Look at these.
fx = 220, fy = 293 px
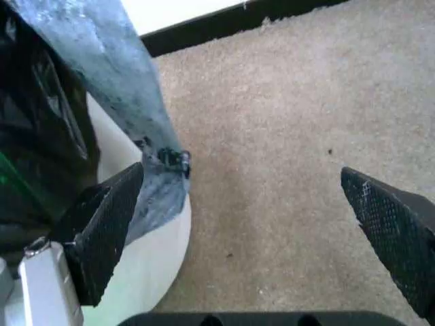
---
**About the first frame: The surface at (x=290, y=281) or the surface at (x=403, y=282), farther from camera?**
The surface at (x=290, y=281).

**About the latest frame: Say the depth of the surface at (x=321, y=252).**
27.5 cm.

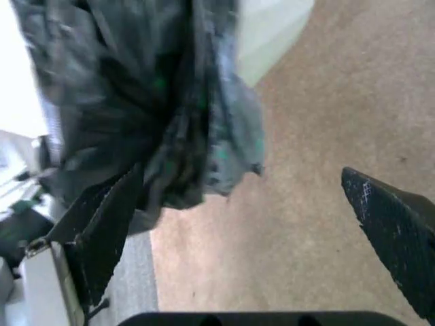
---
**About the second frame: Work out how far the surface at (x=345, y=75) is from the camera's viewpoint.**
45.7 cm.

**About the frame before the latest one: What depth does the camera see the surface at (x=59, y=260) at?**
6.2 cm.

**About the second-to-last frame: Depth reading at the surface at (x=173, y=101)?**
50.4 cm.

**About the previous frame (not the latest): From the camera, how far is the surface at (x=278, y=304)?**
25.6 cm.

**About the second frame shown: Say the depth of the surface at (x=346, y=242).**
40.3 cm.

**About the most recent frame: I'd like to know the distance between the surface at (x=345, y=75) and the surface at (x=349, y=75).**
0.8 cm.

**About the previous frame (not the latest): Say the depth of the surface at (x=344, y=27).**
46.5 cm.

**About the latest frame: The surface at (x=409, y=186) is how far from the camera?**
36.2 cm.

